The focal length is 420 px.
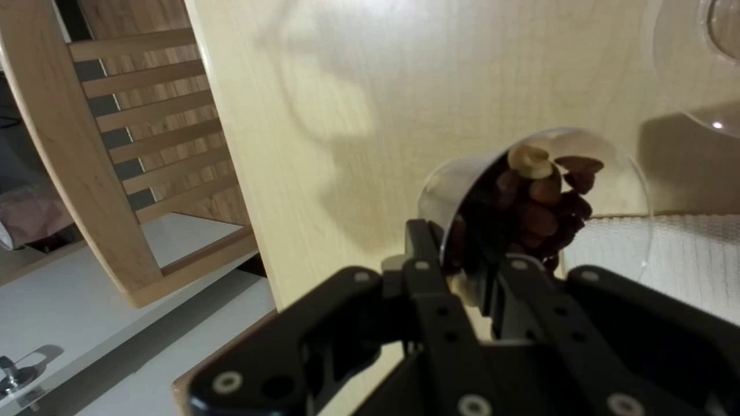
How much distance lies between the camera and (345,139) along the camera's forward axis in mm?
384

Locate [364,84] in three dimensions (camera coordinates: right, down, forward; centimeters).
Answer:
(-0.7, -10.2, 34.8)

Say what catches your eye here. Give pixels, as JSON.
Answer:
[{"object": "tilted cup", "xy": [442, 188]}]

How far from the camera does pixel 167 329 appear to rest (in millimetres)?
1542

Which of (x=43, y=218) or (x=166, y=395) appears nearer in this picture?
(x=166, y=395)

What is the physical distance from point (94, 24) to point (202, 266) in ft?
5.802

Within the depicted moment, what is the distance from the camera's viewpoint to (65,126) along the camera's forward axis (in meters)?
0.521

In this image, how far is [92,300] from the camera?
1547mm

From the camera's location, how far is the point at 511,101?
0.286 meters

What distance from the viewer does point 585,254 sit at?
0.287 m

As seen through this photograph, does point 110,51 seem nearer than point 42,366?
Yes

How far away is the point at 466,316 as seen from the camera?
0.316 ft

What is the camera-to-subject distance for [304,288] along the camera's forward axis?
1.714ft

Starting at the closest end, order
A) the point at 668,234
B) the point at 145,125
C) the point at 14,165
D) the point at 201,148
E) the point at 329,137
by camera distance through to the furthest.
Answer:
1. the point at 668,234
2. the point at 329,137
3. the point at 145,125
4. the point at 201,148
5. the point at 14,165

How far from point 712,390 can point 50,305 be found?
1.952m

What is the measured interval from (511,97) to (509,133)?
25 millimetres

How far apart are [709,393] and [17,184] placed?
14.828 ft

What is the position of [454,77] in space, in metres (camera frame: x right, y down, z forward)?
(0.058, -0.094, 0.301)
